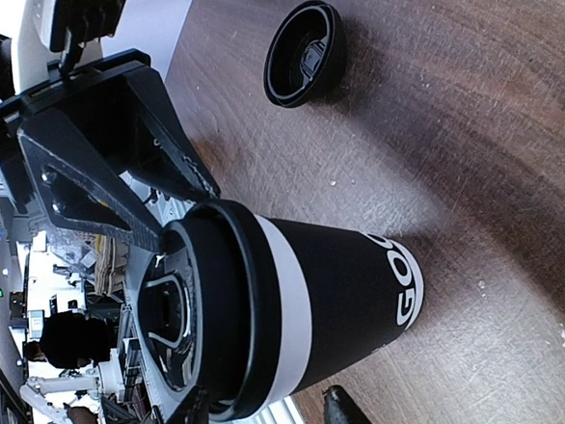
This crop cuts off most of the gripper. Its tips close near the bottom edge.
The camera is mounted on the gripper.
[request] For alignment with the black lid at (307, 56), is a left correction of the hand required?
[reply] nope
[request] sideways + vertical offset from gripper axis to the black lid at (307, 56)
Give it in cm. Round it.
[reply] right: 3 cm; up: 12 cm
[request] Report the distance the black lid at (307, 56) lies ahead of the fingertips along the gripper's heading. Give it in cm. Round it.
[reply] 21 cm
